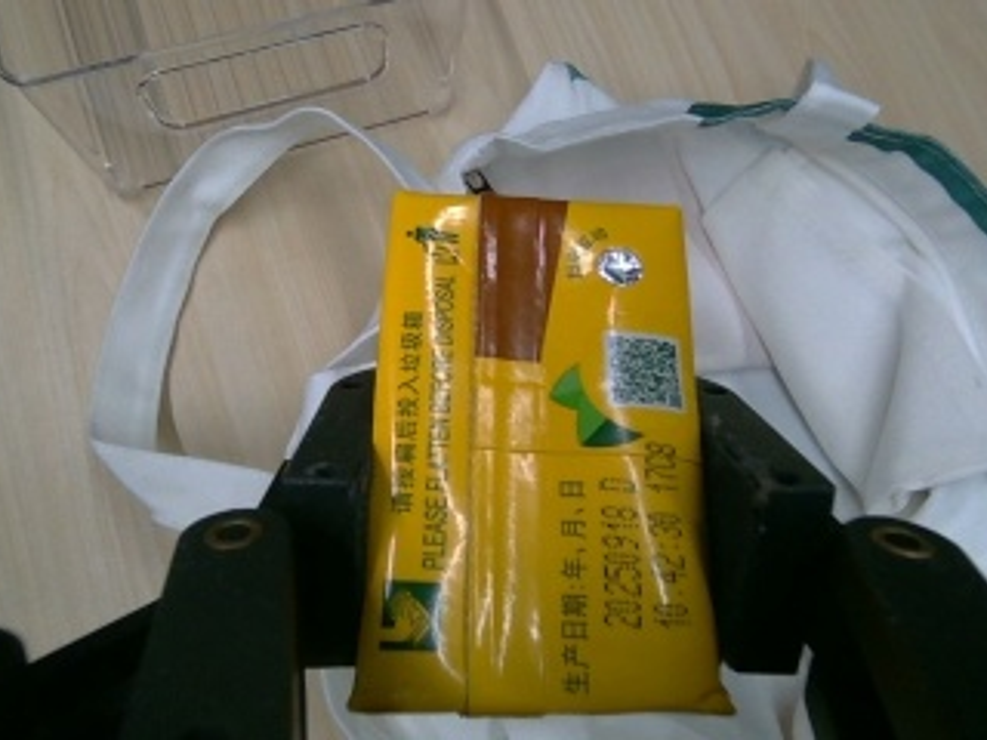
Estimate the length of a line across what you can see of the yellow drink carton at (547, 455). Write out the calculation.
Real size ≈ 4.0 cm
Opposite edges: (375, 451), (699, 460)
Size in pixels = √((699 - 375)² + (460 - 451)²) = 324 px
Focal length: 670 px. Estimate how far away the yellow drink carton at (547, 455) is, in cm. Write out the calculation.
Depth = focal length × real size / size in pixels = 670 × 4.0 / 324 = 8.3 cm
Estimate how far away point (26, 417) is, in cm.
25.2
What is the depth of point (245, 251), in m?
0.27
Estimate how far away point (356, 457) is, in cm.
7.7
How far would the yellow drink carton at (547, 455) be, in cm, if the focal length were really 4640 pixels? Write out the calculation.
Depth = focal length × real size / size in pixels = 4640 × 4.0 / 324 = 57.3 cm
